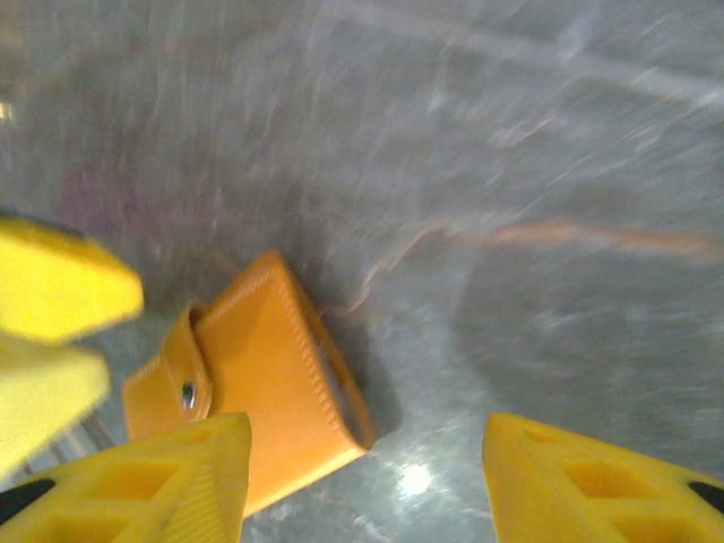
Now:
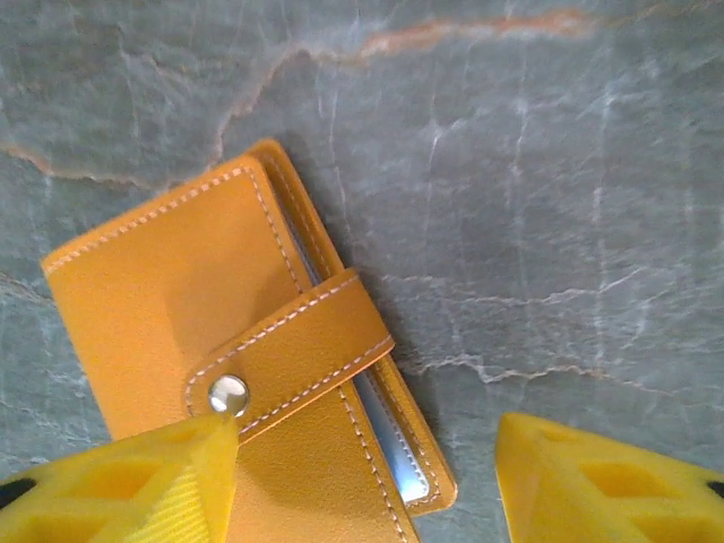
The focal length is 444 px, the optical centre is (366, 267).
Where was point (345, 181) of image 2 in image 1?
[465, 344]
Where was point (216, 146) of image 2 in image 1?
[363, 290]
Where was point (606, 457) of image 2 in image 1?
on the gripper
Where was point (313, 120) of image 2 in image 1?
[445, 286]
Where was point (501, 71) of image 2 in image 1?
[622, 279]
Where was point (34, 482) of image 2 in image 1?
on the gripper
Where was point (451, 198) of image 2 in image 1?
[559, 382]
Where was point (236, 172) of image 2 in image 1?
moved
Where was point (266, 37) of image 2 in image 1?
[415, 210]
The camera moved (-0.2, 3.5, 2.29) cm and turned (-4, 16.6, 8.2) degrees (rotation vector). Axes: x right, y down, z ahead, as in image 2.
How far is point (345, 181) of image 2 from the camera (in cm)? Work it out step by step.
Same point in image 1: (465, 344)
Lens distortion: small
Without the rotation = (465, 344) rotated by (4, -16.6, -8.2) degrees = (342, 306)
Parallax in y = 306 - 181 = 125 px
Pixels from centre = 306 - 267 = 39 px
Depth = (focal length · move down - pixels from centre · move ahead) / parallax = (444 · 3.5 - 39 · 2.29) / 125 = (1554 - 89.31) / 125 = 1464.69 / 125 = 11.7 cm
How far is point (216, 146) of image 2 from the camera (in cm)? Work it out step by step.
Same point in image 1: (363, 290)
Lens distortion: small
Without the rotation = (363, 290) rotated by (4, -16.6, -8.2) degrees = (232, 269)
Parallax in y = 269 - 146 = 123 px
Pixels from centre = 269 - 267 = 2 px
Depth = (focal length · move down - pixels from centre · move ahead) / parallax = (444 · 3.5 - 2 · 2.29) / 123 = (1554 - 4.58) / 123 = 1549.42 / 123 = 12.6 cm
